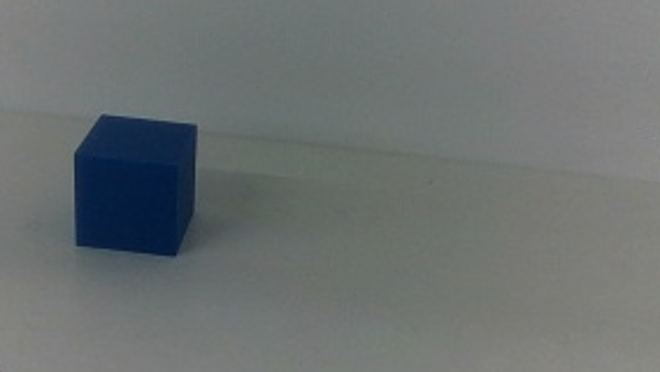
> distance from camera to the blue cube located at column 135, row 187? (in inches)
19.5 in
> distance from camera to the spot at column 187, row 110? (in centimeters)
66.0 cm
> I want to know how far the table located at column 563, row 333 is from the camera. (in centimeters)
49.1 cm
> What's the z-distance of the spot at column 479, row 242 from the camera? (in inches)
22.2 in
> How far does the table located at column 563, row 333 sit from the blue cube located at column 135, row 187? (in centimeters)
21.0 cm
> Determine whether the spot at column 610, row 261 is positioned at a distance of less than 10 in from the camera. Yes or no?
no
